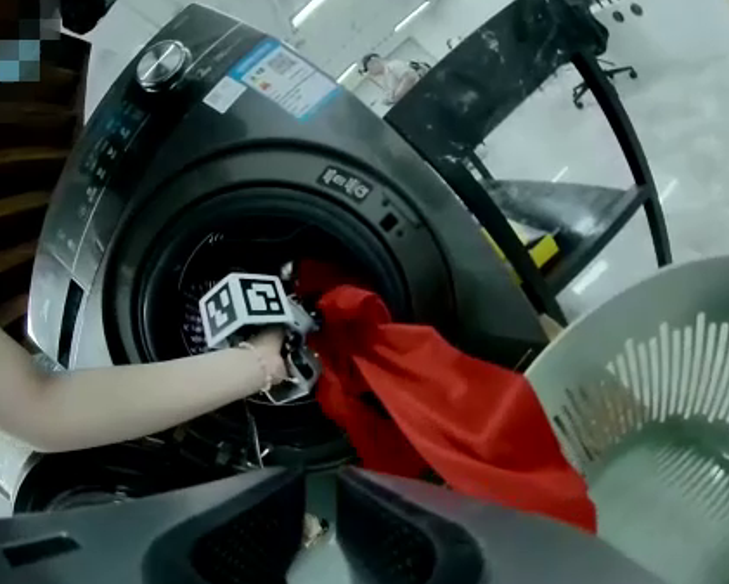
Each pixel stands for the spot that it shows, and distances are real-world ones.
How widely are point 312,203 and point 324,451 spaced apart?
38.6 cm

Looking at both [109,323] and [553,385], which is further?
[109,323]

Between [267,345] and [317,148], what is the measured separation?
225 millimetres

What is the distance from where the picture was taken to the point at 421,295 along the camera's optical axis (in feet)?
1.13

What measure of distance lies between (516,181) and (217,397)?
1.29 meters

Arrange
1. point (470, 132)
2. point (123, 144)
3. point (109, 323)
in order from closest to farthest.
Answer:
point (123, 144)
point (109, 323)
point (470, 132)

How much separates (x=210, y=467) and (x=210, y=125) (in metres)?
0.48

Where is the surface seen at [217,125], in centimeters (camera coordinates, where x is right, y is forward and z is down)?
(-15.0, 23.7, -18.6)

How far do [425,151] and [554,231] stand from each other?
1.606 feet

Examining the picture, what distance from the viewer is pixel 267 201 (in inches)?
11.00

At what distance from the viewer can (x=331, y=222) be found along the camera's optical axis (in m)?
0.30

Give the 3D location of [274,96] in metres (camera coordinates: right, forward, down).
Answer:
(-0.088, 0.244, -0.215)

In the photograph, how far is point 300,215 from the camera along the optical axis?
29.1 cm

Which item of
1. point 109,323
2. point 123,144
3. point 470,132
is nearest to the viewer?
point 123,144

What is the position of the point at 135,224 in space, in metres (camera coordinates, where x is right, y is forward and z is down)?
(-0.265, 0.241, -0.092)

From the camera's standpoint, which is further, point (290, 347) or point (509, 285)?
point (509, 285)

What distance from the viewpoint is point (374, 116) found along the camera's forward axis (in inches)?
10.97

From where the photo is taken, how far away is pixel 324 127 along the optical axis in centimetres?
26.3

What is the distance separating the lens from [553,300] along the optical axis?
585mm

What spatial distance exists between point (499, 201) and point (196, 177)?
1.10 meters

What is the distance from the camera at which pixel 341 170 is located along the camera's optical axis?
28.5 centimetres

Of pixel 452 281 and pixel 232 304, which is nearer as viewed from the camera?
pixel 232 304

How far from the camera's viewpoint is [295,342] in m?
0.31
